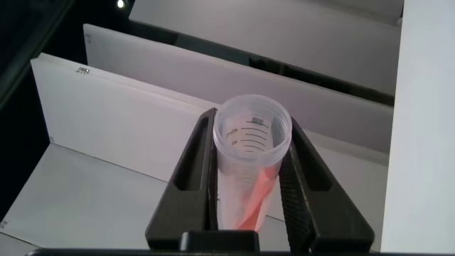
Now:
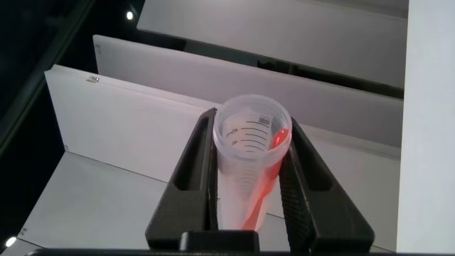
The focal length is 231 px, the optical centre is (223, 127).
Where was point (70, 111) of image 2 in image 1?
[57, 102]
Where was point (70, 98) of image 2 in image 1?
[57, 89]
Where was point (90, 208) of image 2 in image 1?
[76, 202]
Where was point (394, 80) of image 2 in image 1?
[381, 86]
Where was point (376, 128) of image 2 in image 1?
[363, 132]
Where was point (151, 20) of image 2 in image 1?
[144, 12]
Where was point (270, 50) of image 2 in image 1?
[264, 50]
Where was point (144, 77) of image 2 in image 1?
[136, 71]
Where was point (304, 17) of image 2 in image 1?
[299, 18]
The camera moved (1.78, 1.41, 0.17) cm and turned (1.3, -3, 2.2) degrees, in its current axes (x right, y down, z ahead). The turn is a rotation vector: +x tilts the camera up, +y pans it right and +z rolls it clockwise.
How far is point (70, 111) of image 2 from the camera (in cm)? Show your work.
In image 1: (57, 102)
Lens distortion: small
Corrected for the turn = (57, 102) rotated by (-1.3, 3, -2.2) degrees = (74, 114)
Shift in x = 74 - 70 = 4 px, too small to triangulate
Depth ~ 100.7 cm
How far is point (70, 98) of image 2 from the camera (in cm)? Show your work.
In image 1: (57, 89)
Lens distortion: small
Corrected for the turn = (57, 89) rotated by (-1.3, 3, -2.2) degrees = (74, 102)
Shift in x = 74 - 70 = 4 px, too small to triangulate
Depth ~ 96.3 cm
